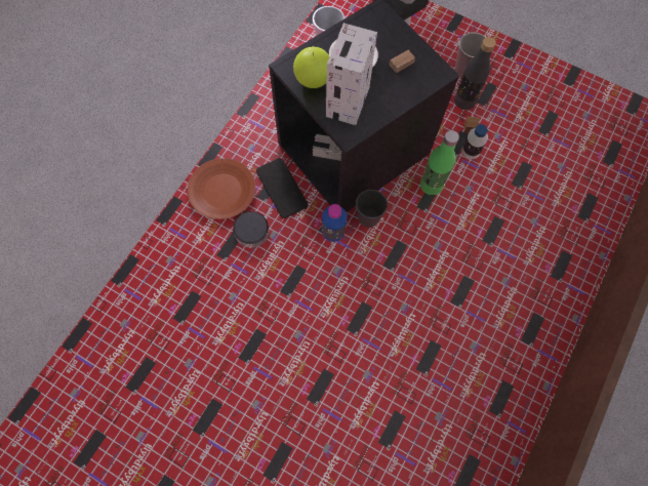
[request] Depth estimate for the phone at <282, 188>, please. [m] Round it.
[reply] ~1.4 m
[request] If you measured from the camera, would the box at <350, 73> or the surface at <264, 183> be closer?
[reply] the box at <350, 73>
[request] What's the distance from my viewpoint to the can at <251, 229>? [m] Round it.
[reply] ~1.4 m
